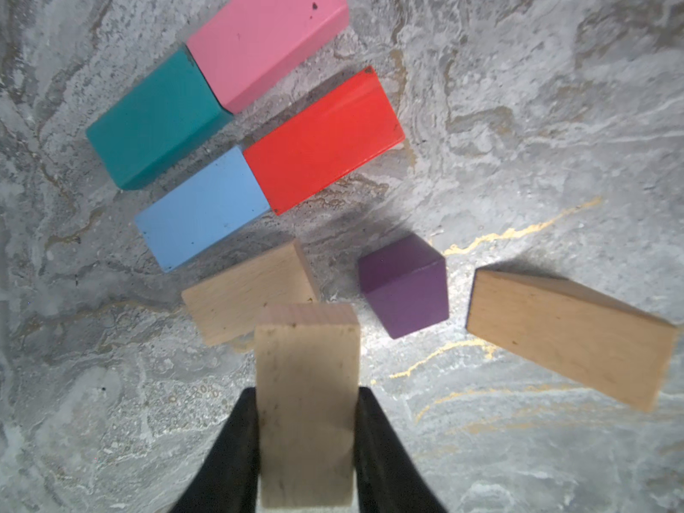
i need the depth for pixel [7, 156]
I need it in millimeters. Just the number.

130

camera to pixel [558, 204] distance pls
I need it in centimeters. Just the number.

13

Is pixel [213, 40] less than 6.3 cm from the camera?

no

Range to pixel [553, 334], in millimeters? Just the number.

120

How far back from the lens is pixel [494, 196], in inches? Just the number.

5

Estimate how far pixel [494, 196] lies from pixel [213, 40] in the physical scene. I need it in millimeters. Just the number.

130

